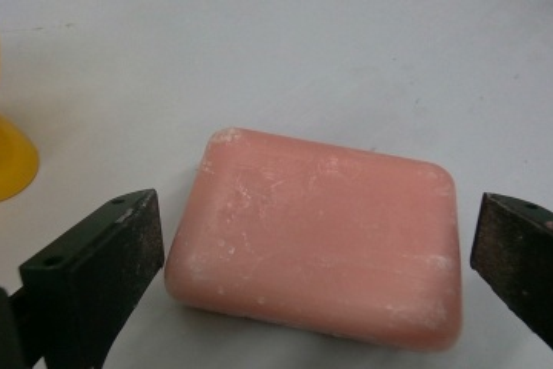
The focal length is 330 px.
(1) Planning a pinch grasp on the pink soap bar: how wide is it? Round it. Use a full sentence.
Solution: To fit around the pink soap bar, the fingers should spread 5 cm.
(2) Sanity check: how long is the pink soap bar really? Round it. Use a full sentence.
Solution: The estimate for the length of the pink soap bar is 7 cm.
